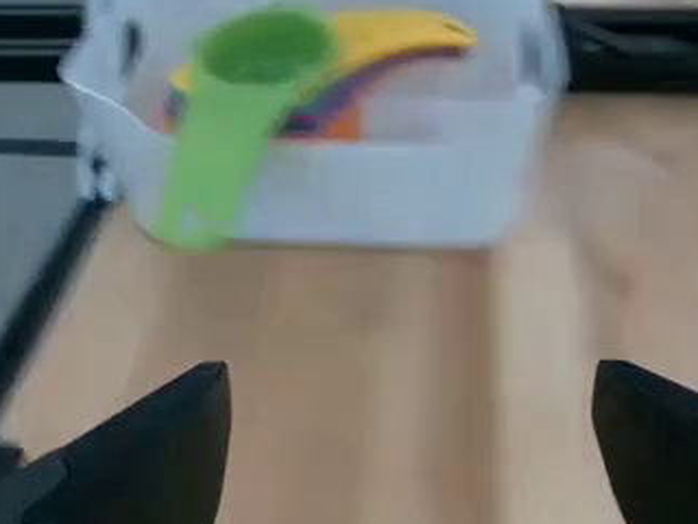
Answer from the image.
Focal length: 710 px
Is the gripper positioned left of the white basket at (422, 186)?
1. Yes 2. No
Answer: 1.
Camera directions only: what left/right, up/down and forward/back move takes the green measuring cup at (267, 55) to the white basket at (422, 186)?
1. 6.4 cm to the right / 5.9 cm up / 2.2 cm back 2. 6.4 cm to the right / 5.9 cm down / 2.2 cm back 3. 6.4 cm to the left / 5.9 cm up / 2.2 cm back 4. 6.4 cm to the left / 5.9 cm down / 2.2 cm back
Answer: 2.
